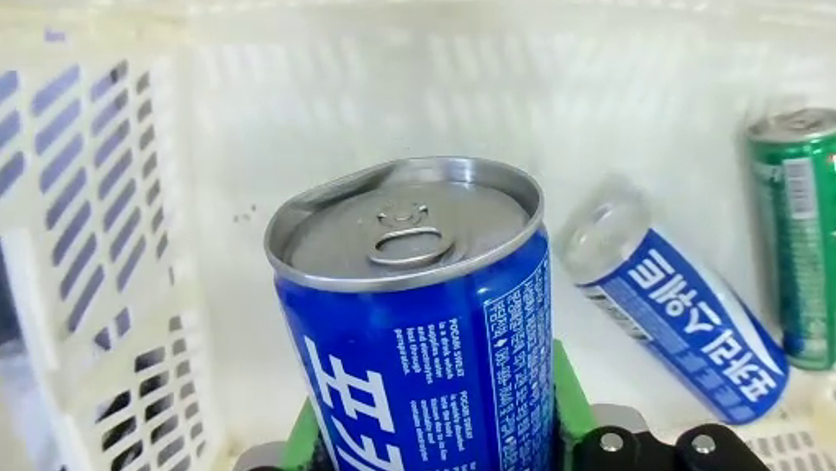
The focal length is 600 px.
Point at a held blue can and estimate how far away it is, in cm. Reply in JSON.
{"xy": [428, 376], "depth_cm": 9.8}
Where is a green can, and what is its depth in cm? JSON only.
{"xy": [807, 237], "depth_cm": 24.1}
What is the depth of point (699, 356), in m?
0.249
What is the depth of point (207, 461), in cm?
28.8
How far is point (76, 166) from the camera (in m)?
0.179
